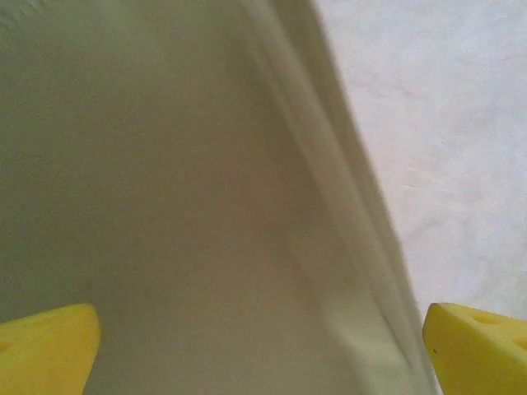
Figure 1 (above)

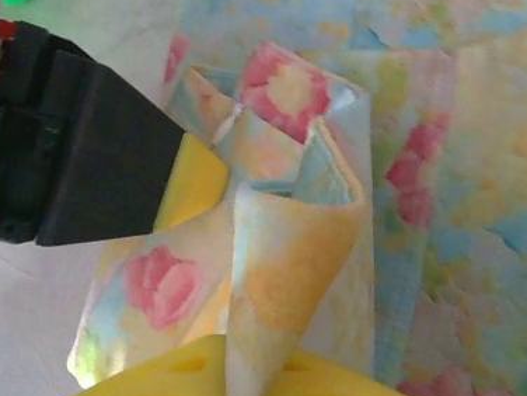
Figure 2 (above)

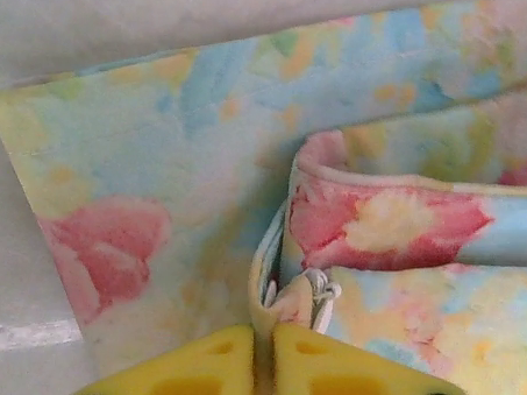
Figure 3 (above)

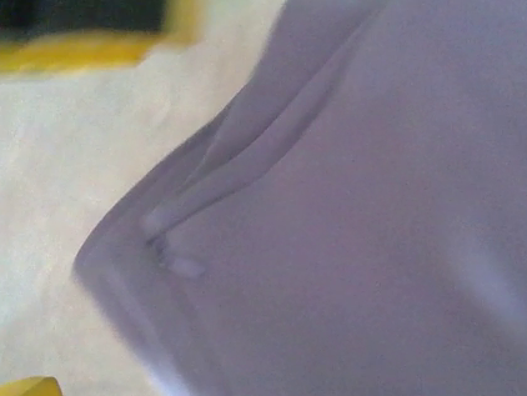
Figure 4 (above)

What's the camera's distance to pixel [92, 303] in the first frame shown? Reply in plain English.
Pixel [92, 303] in the first frame shown sits 4.9in from the camera.
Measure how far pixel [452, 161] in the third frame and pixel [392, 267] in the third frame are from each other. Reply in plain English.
The Euclidean distance from pixel [452, 161] in the third frame to pixel [392, 267] in the third frame measures 1.8in.
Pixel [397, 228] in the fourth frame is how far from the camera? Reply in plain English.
The distance between the lens and pixel [397, 228] in the fourth frame is 7.7in.
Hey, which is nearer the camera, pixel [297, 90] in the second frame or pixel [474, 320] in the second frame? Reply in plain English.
Between pixel [297, 90] in the second frame and pixel [474, 320] in the second frame, the lens is nearest to pixel [474, 320] in the second frame.
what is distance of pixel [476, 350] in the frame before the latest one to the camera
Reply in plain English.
Seen from the camera, pixel [476, 350] in the frame before the latest one lies at a depth of 4.9in.
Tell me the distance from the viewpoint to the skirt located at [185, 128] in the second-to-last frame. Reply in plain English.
The distance from the camera to the skirt located at [185, 128] in the second-to-last frame is 4.2in.
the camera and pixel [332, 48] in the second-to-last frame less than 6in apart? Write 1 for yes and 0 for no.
1
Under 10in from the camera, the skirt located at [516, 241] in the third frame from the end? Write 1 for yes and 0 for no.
1
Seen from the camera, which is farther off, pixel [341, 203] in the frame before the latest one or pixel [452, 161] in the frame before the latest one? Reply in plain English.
Between pixel [341, 203] in the frame before the latest one and pixel [452, 161] in the frame before the latest one, the more distant from the lens is pixel [452, 161] in the frame before the latest one.
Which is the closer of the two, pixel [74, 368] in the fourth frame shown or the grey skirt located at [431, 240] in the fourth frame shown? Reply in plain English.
Of pixel [74, 368] in the fourth frame shown and the grey skirt located at [431, 240] in the fourth frame shown, the one in front from the camera's view is the grey skirt located at [431, 240] in the fourth frame shown.
